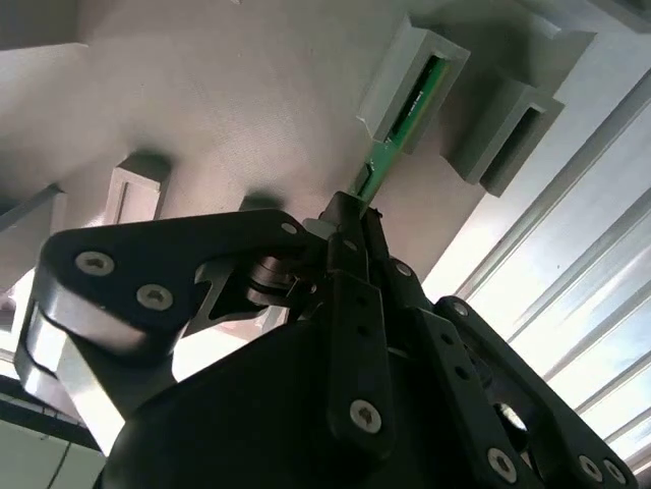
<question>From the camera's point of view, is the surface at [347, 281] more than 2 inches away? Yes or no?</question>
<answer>yes</answer>
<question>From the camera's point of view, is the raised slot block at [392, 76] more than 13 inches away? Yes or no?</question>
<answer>no</answer>
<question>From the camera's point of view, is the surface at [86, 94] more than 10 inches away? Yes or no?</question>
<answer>no</answer>
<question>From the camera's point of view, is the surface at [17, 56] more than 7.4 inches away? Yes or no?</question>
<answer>no</answer>
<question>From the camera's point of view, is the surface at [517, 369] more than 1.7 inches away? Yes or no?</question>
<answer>yes</answer>
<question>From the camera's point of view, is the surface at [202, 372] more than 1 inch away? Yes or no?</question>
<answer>yes</answer>
